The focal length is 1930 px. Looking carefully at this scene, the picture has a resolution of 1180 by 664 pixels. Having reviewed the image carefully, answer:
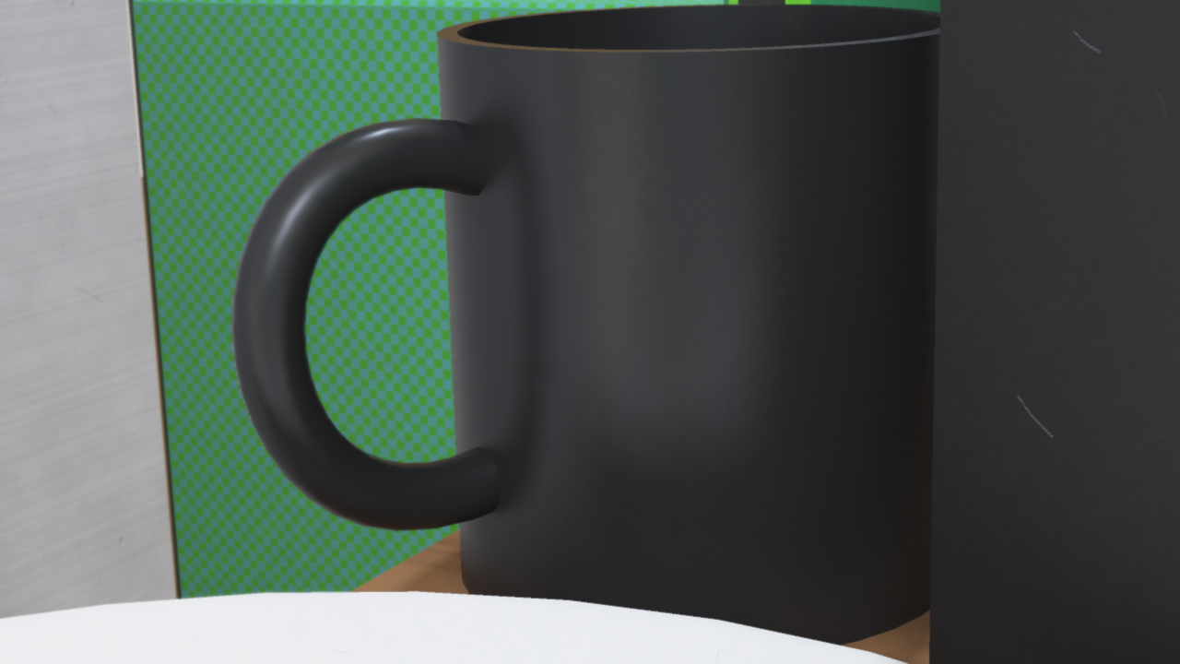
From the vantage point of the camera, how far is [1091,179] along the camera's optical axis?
211 millimetres

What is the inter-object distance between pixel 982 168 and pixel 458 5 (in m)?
1.263

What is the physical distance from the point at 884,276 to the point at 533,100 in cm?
5.4

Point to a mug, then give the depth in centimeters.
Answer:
(651, 312), 26.1 centimeters

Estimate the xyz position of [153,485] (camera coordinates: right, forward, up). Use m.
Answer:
(-0.171, 0.757, -0.060)

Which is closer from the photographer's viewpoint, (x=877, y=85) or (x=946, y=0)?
(x=946, y=0)

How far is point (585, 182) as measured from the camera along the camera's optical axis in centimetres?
26.0

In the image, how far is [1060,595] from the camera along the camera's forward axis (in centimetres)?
22.5

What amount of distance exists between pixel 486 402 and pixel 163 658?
68 mm

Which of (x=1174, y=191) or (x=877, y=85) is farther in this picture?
(x=877, y=85)

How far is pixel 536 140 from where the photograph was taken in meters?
0.262

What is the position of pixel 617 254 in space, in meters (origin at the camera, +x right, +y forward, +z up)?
(0.004, 0.260, 0.010)

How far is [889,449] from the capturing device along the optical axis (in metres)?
0.273

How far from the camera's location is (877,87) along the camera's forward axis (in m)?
0.259

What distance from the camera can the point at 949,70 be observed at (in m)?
0.229

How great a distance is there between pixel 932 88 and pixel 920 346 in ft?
0.119

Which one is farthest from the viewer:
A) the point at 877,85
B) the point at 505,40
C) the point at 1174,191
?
the point at 505,40

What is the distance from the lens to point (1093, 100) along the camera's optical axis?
20.9 cm
